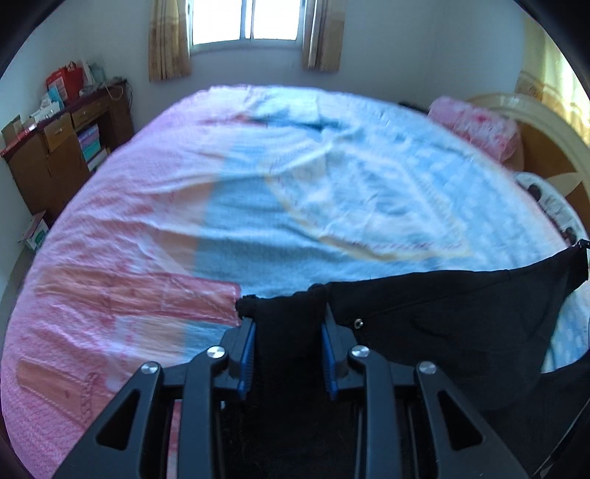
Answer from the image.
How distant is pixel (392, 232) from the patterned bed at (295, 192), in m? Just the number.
0.14
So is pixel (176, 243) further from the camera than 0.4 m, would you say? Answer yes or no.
no
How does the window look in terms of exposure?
Very bright and overexposed
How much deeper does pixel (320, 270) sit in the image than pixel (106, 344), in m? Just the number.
0.09
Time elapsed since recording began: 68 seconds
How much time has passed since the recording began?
68 seconds
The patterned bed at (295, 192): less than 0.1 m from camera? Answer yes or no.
no
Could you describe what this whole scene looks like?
This is a bedroom with a large bed covered in a pink and blue patterned sheet, with a curved headboard on the right. A black piece of fabric lies across the near side of the bed, in front of a dark two-fingered gripper. A cluttered wooden cabinet stands on the left, and a bright window with patterned curtains is at the back.
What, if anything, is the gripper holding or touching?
It appears to be gripping a piece of black fabric.
